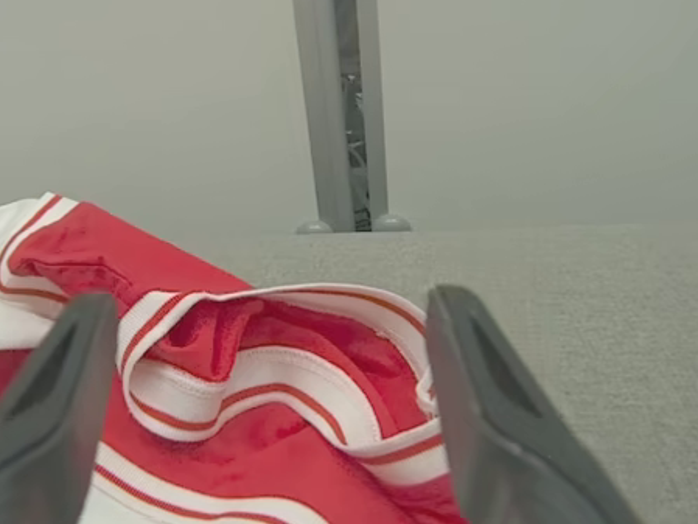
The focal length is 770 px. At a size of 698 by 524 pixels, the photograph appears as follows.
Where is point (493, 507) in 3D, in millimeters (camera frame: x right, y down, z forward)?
(15, 25, 81)

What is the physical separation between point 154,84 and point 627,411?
541 millimetres

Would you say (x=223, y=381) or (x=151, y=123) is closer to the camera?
(x=223, y=381)

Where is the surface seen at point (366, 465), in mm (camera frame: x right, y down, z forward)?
(5, 61, 236)

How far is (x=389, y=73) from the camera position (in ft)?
2.243

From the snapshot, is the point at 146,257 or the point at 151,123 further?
the point at 151,123

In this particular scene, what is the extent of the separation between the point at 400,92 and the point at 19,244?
0.479 meters

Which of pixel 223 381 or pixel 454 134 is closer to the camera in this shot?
pixel 223 381

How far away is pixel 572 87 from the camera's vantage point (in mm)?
676

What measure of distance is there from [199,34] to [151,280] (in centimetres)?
46.6

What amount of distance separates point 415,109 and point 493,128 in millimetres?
71

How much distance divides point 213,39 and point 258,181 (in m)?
0.141

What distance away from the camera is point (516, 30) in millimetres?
657

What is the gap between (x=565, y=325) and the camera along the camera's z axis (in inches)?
13.43

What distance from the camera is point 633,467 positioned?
0.859 feet

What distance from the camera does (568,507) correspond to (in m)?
0.073

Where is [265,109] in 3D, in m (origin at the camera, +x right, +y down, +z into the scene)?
(-0.078, -0.141, 0.703)

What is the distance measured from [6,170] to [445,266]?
532 millimetres

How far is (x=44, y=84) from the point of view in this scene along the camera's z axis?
2.297 ft

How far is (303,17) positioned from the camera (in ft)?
2.180

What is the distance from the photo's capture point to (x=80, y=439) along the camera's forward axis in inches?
3.29
